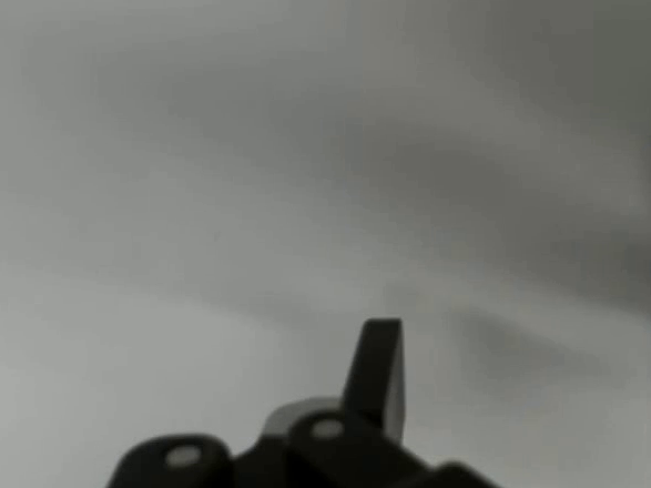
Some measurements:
What's the distance to pixel (421,300) from the camera position? A rough figure will do.
19 centimetres
What's the depth to pixel (328,281)? A rough figure will do.
19 centimetres
What is the distance between the camera and pixel (94,134)? A rough figure will do.
18 centimetres
Pixel (165,367) — depth? A rough figure will do.
21 centimetres
From the camera's point of view, is pixel (174,408) more than 9 centimetres away?
yep
